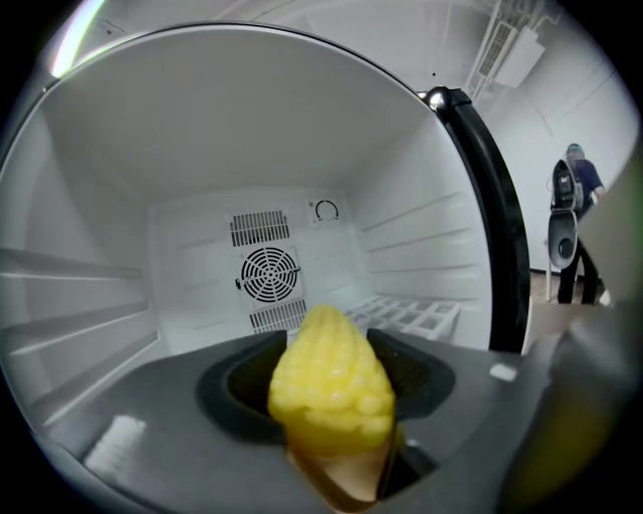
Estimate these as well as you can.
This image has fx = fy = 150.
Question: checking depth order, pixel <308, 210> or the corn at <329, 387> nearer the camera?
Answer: corn at <329, 387>

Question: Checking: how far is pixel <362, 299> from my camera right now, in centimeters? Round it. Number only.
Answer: 29

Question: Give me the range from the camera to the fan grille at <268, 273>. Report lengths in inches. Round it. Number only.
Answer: 9

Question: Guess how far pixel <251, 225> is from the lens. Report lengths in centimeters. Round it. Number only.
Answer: 22

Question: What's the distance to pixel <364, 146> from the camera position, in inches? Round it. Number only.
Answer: 7

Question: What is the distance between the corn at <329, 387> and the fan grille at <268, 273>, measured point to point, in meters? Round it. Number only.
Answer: 0.18

